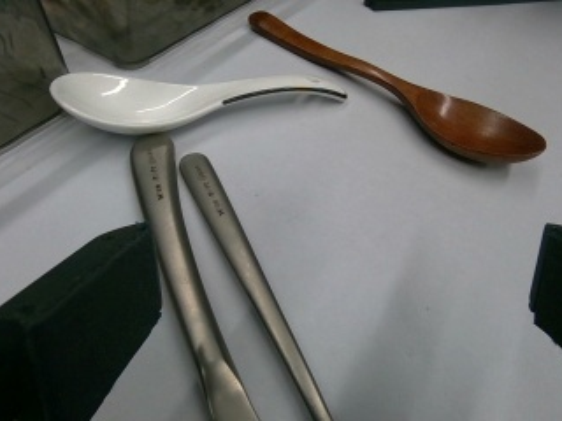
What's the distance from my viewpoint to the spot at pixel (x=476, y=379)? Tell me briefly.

Roughly 123 millimetres.

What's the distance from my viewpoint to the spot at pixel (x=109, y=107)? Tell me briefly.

Roughly 170 millimetres.

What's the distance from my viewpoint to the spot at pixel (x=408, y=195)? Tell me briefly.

Roughly 170 millimetres.

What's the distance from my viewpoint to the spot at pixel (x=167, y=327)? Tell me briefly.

Roughly 128 millimetres.

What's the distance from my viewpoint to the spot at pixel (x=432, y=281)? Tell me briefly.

Roughly 144 millimetres.

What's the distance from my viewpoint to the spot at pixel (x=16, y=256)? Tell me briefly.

Roughly 140 millimetres.

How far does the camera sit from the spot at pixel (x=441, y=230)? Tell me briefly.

Its depth is about 159 millimetres.

